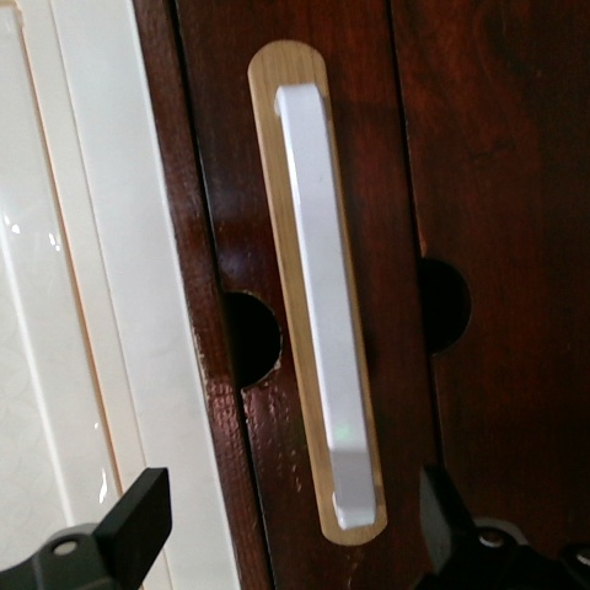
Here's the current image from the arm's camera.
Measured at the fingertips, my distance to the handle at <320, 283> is 2 inches.
